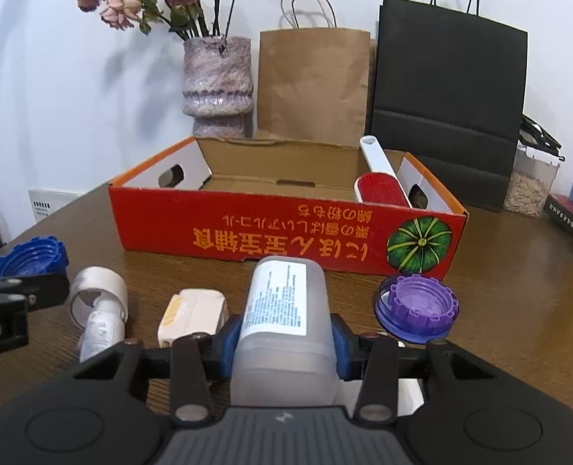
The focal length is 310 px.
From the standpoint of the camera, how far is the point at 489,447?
1.46 inches

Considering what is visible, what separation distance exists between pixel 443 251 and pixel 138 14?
0.587 metres

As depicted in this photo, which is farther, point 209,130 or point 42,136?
point 42,136

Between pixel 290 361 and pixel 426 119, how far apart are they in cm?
45.6

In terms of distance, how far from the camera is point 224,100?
19.57 inches

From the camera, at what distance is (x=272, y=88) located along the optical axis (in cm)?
53.0

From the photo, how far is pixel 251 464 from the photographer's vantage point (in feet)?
0.132

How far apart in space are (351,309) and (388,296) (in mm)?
31

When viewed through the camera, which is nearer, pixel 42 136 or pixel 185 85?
pixel 185 85

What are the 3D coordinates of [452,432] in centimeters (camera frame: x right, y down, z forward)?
(3.2, 3.7, 4.4)

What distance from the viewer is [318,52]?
0.475 meters

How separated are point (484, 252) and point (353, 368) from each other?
1.040 ft

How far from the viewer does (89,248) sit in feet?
0.961

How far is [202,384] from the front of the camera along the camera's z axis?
0.215 feet

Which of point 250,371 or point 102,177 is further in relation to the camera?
point 102,177

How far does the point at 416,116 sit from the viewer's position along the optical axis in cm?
43.5

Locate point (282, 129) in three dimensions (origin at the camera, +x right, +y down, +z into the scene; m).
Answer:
(-0.006, -0.187, 0.549)

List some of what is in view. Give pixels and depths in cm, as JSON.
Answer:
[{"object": "frosted bottle", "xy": [285, 322], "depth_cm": 11.5}, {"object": "box", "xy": [285, 234], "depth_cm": 26.2}]
